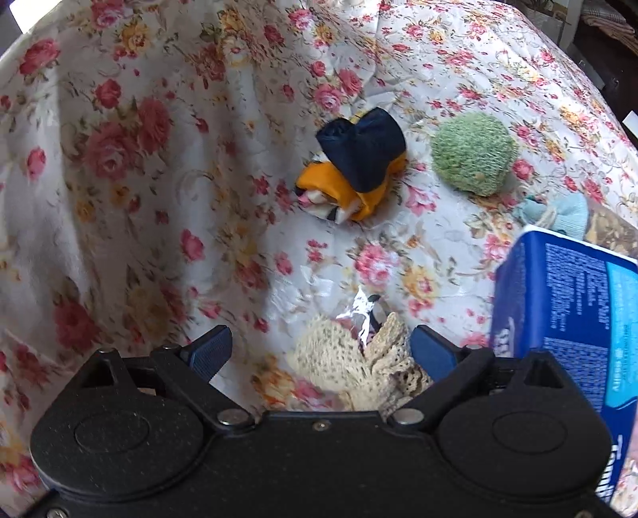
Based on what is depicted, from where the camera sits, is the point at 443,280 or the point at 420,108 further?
the point at 420,108

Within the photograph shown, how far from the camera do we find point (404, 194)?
201mm

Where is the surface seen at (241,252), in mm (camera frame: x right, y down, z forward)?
(-47, -5, 169)

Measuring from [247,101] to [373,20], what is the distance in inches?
11.70

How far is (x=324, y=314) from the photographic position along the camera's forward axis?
17.0 cm

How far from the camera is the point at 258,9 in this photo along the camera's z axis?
178 millimetres

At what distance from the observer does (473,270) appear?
0.169 meters

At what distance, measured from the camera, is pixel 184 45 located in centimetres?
12.7

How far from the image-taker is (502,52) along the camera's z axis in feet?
0.870

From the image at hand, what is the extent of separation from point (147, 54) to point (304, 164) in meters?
0.129

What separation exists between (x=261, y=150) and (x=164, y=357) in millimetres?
139

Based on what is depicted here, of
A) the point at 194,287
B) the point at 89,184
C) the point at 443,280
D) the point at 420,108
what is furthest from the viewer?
the point at 420,108

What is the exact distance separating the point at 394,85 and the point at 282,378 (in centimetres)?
26.4

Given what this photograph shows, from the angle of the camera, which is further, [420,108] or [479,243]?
[420,108]

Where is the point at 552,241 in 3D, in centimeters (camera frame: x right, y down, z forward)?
(11.2, -0.9, 11.3)

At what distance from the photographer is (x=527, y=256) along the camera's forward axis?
4.62 inches

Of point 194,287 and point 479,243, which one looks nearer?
point 194,287

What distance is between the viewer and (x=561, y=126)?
20.9 cm

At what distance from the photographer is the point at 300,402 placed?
5.96 inches

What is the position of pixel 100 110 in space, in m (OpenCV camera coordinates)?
(-0.101, -0.068, 0.095)

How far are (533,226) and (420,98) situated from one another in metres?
0.182

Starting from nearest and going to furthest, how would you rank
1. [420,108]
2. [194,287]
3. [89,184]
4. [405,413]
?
[405,413], [89,184], [194,287], [420,108]

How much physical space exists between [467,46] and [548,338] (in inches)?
14.96
